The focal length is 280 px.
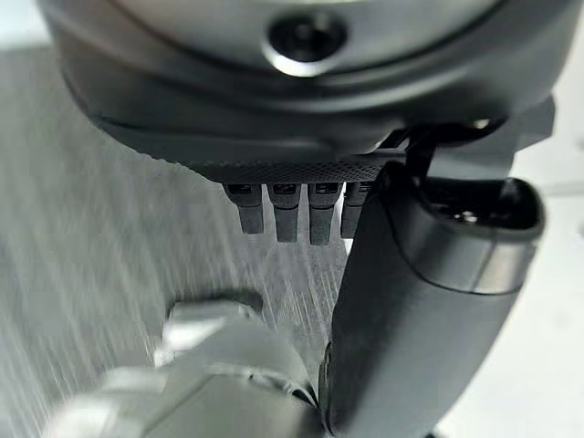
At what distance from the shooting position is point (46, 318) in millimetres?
492

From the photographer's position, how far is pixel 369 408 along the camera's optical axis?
0.258 feet

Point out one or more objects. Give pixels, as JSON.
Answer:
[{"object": "striped grey floor", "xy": [83, 182]}]

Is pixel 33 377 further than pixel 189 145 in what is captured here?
Yes

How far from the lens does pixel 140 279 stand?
1.806ft

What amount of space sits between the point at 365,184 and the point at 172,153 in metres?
0.083

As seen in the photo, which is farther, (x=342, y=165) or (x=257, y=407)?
(x=257, y=407)

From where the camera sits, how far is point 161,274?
22.69 inches

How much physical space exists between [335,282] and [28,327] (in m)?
0.604

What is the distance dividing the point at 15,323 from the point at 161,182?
35.2 centimetres

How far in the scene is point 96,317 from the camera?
0.513m

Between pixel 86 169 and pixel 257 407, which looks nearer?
pixel 257 407

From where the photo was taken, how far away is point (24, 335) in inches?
19.11

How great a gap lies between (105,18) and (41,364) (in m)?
0.694

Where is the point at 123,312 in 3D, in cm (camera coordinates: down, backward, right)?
(15.9, -52.9, -34.5)

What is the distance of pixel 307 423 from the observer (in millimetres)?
111

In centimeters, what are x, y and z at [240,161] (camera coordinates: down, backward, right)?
(-1.6, -6.6, -1.5)

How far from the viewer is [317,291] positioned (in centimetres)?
67.7
